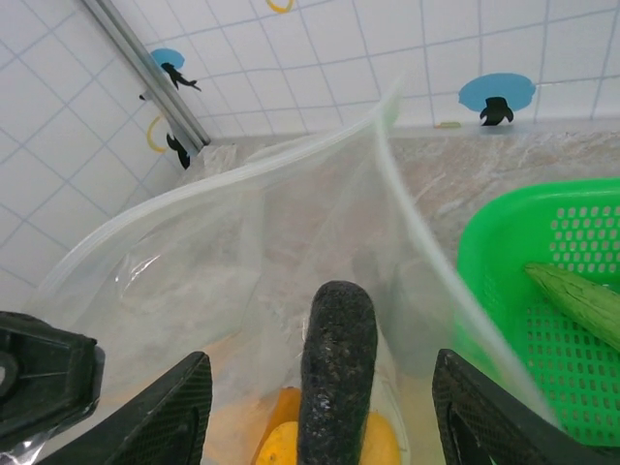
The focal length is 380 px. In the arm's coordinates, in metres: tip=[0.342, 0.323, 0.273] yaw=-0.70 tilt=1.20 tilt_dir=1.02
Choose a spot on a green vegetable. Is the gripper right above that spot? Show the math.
Green vegetable: at (591, 304)
Where the gripper would land: below the image
Gap right in the image ~ 0.131 m
Gap up in the image ~ 0.112 m
Image right, in the arm's axes = (cos(yaw), sin(yaw)) = (cos(-0.70), sin(-0.70)) = (0.765, -0.644)
Image up, in the arm's axes = (-sin(yaw), cos(yaw)) = (0.644, 0.765)
Move = gap right * image right + gap up * image up = 0.131 * (0.765, -0.644) + 0.112 * (0.644, 0.765) = (0.172, 0.001) m
New position = tip + move = (0.342, 0.323) + (0.172, 0.001) = (0.514, 0.324) m
Distance to move = sqrt(0.172**2 + 0.001**2) = 0.172 m
Lined up (within 0.02 m)? 0.172 >= 0.02, so no
